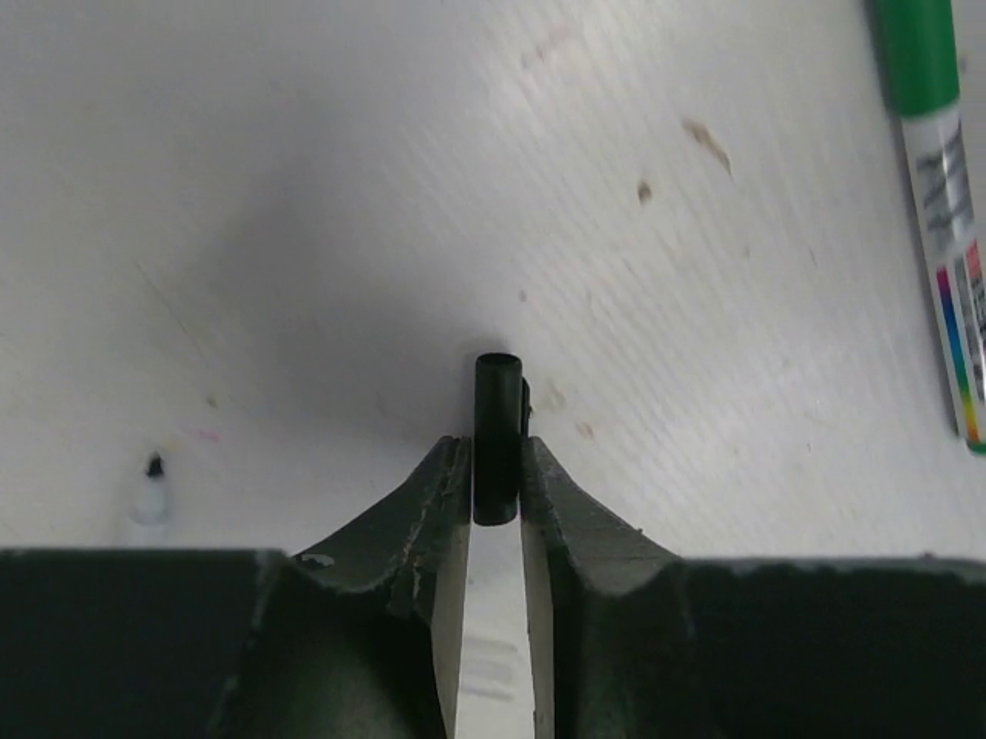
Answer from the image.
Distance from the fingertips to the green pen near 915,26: 123 mm.
